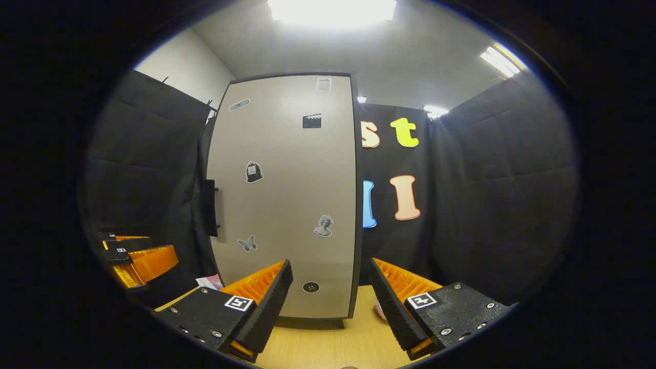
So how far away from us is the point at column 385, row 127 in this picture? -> ~103.4 cm.
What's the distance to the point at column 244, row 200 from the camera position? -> ~33.9 cm.
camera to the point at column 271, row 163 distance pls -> ~34.4 cm.
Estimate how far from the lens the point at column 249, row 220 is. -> ~33.8 cm.
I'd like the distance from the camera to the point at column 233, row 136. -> ~34.2 cm.
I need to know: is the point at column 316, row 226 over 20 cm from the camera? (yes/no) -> Yes.
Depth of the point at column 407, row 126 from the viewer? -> ~102.3 cm.
